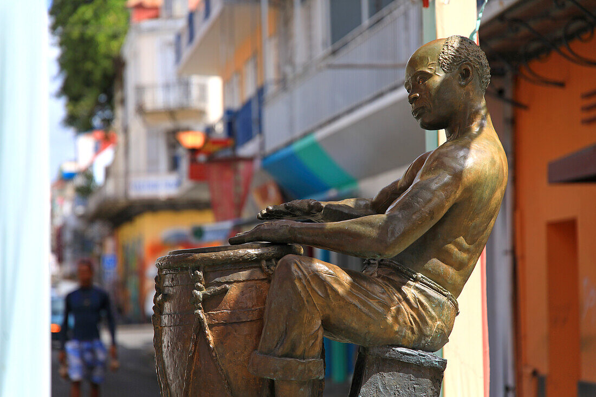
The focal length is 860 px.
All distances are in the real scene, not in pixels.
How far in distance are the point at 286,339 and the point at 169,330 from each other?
470 mm

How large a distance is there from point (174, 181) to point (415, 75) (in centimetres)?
3081

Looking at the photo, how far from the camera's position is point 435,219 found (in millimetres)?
2840

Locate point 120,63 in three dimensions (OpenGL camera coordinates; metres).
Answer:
(-7.72, 5.86, -37.25)

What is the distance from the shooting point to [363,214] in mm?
3443

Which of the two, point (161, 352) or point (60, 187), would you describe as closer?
point (161, 352)

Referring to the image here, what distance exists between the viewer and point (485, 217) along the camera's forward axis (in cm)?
300

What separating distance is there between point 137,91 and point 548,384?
86.6ft

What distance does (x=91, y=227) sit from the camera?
4709cm

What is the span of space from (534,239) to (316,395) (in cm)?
600

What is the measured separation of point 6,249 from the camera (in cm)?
328

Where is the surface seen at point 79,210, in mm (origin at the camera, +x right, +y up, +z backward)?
(-13405, -731, -52625)

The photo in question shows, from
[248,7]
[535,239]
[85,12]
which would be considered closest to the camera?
[535,239]

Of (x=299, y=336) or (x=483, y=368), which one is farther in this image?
(x=483, y=368)

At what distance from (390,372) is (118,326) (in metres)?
27.6

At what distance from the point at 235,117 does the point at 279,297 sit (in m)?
16.3

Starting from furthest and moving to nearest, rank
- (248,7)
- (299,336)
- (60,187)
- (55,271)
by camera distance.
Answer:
(60,187), (55,271), (248,7), (299,336)

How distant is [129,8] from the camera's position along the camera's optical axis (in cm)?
3666

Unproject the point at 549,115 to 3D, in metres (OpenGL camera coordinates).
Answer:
(2.38, 0.78, -8.12)

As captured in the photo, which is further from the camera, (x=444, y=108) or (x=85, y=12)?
(x=85, y=12)

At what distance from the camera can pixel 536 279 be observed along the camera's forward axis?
837cm

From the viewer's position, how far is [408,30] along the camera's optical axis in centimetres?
932

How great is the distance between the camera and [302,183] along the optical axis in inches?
560
